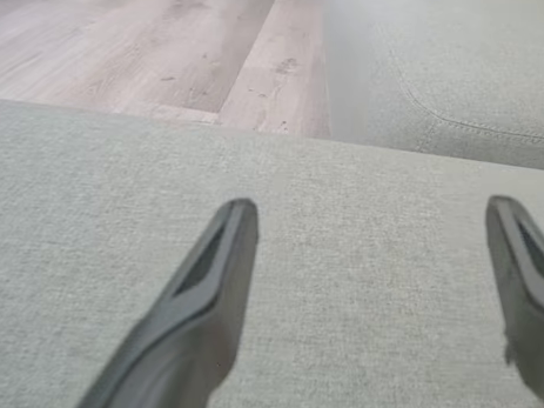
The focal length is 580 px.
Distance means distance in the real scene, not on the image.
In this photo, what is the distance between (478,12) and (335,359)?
2.518 feet

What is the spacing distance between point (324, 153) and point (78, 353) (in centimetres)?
21.3

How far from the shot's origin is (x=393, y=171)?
1.217ft

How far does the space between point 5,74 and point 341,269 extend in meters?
1.206

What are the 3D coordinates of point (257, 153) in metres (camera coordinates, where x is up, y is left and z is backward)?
(0.033, 0.008, -0.379)

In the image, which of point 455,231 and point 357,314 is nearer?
point 357,314

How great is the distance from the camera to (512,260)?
83 millimetres

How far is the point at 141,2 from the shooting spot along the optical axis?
1.866 metres

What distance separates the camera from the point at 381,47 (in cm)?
75.8

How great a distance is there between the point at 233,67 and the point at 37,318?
131.6 centimetres

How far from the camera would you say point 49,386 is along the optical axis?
0.213 meters

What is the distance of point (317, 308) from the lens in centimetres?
25.0

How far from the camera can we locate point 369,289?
262 millimetres

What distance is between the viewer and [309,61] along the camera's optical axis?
1593 millimetres

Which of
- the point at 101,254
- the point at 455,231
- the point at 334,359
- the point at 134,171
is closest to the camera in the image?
the point at 334,359

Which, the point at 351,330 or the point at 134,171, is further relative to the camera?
the point at 134,171

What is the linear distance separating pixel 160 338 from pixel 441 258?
232 millimetres

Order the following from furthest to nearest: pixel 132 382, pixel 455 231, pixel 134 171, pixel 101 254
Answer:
1. pixel 134 171
2. pixel 455 231
3. pixel 101 254
4. pixel 132 382

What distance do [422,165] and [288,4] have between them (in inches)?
72.66

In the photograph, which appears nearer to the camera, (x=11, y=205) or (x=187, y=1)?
(x=11, y=205)

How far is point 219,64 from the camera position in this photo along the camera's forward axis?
149.7 cm

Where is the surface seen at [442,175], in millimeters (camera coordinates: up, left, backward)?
(19, -115, -376)

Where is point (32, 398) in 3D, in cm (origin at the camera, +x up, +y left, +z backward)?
(-6.4, 7.8, -20.9)
